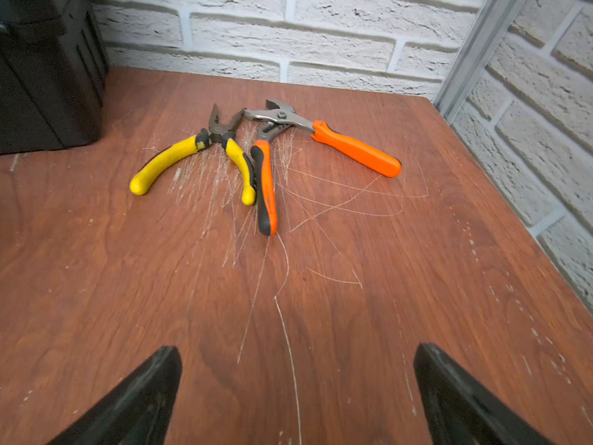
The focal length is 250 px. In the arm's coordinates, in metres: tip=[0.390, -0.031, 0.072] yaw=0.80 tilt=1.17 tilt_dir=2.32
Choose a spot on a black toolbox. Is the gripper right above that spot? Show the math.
Black toolbox: at (30, 51)
Spot straight below the gripper: (288, 391)
Offset right in the picture ≈ -0.202 m
Offset up in the picture ≈ 0.177 m
Picture right, in the arm's axes = (cos(yaw), sin(yaw)) = (cos(0.80), sin(0.80)) = (0.697, 0.717)
Picture up, in the arm's axes = (-sin(yaw), cos(yaw)) = (-0.717, 0.697)
Move = offset right * picture right + offset up * picture up = -0.202 * (0.697, 0.717) + 0.177 * (-0.717, 0.697) = (-0.268, -0.021) m
New position = tip + move = (0.390, -0.031) + (-0.268, -0.021) = (0.122, -0.052) m
Length of the move = sqrt((-0.268)^2 + (-0.021)^2) = 0.269 m
Lined up (within 0.02 m)? 0.269 >= 0.02, so no
